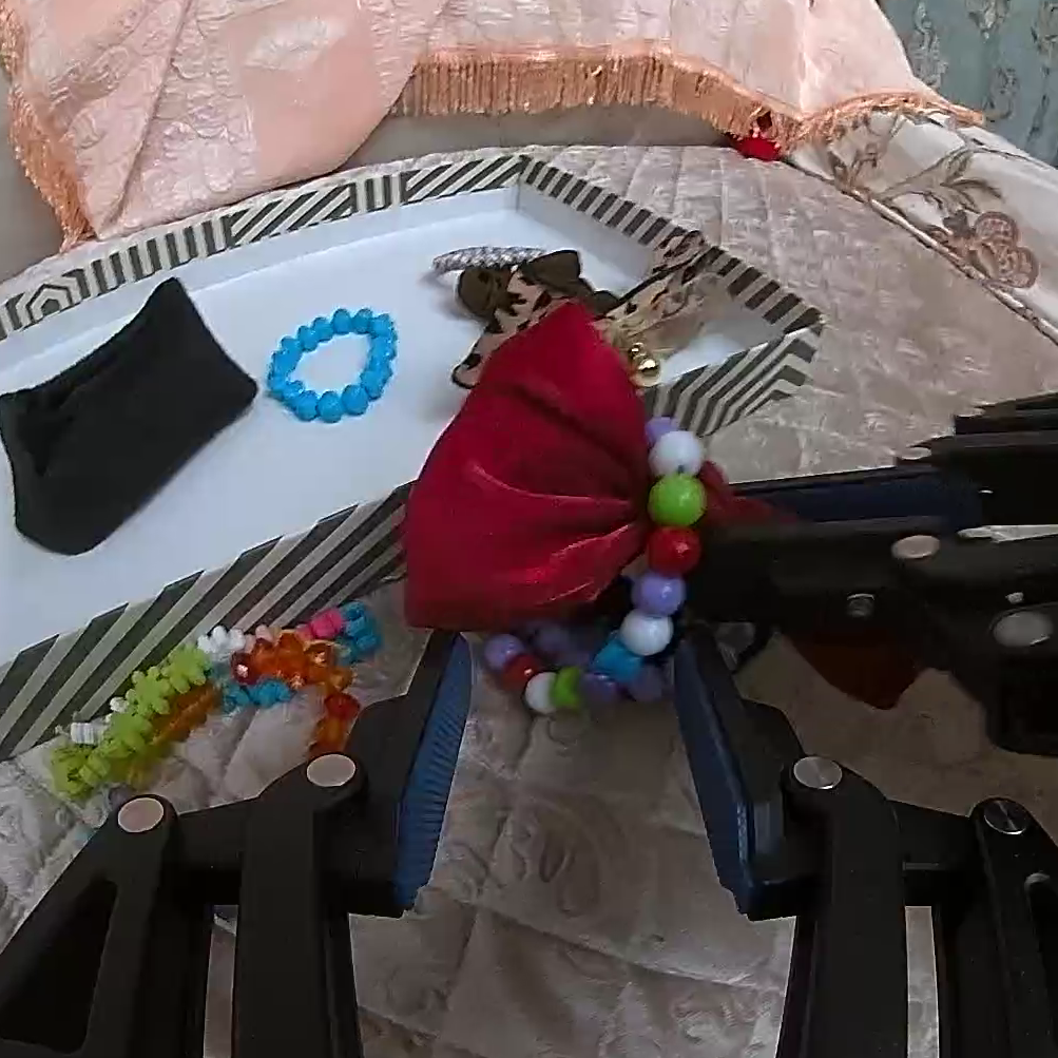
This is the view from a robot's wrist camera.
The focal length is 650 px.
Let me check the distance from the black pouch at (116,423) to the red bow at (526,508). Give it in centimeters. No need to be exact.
That's roughly 14cm.
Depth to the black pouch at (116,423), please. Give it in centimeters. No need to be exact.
Around 16cm.
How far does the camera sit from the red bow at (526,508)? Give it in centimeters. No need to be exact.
12cm from the camera.
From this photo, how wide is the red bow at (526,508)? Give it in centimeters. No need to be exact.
Just about 4cm.
